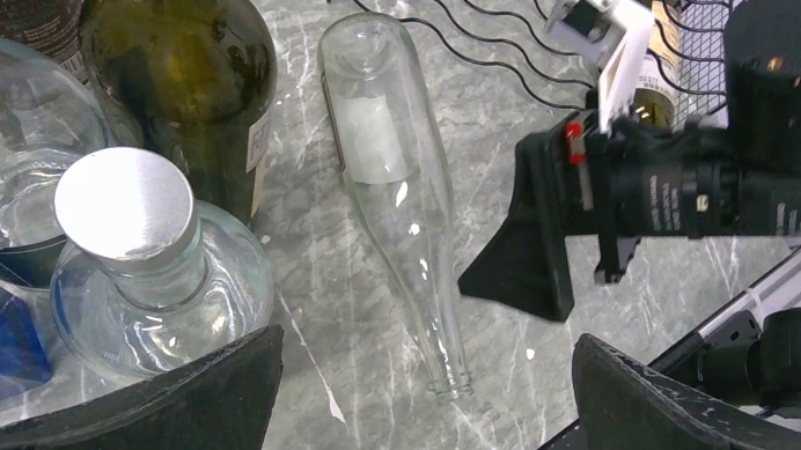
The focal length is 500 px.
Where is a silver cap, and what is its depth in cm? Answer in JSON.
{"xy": [125, 205], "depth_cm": 13.3}
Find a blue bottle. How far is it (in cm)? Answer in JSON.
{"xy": [2, 364], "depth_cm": 25.5}
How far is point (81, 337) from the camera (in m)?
0.205
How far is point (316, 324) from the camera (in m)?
0.384
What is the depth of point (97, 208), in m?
0.131
